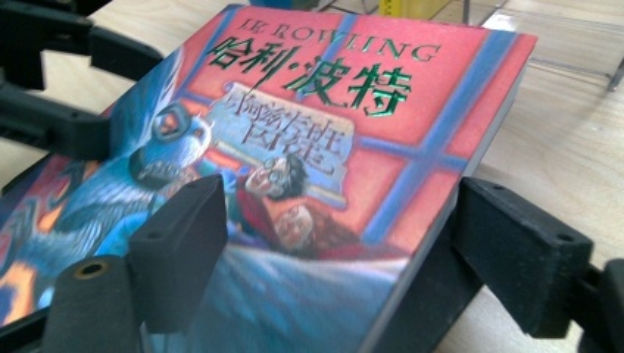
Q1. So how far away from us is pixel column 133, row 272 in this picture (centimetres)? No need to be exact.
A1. Approx. 6 cm.

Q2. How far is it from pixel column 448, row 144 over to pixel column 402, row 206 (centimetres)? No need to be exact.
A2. Approx. 2 cm.

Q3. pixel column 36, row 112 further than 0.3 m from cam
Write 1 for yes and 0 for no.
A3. 0

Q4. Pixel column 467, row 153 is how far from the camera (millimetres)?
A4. Approx. 85 mm.

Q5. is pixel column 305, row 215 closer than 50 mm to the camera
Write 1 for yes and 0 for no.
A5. 0

